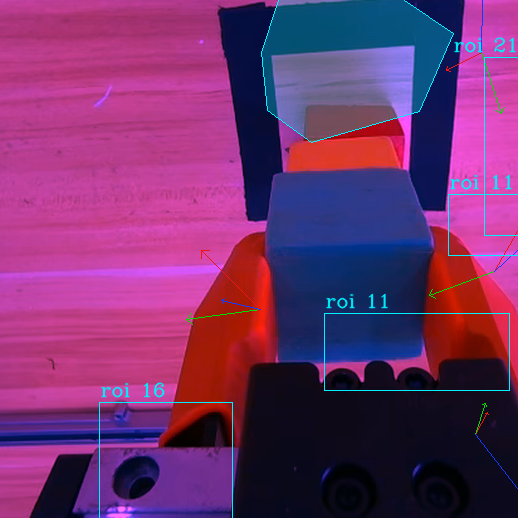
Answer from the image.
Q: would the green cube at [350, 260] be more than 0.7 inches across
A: Yes
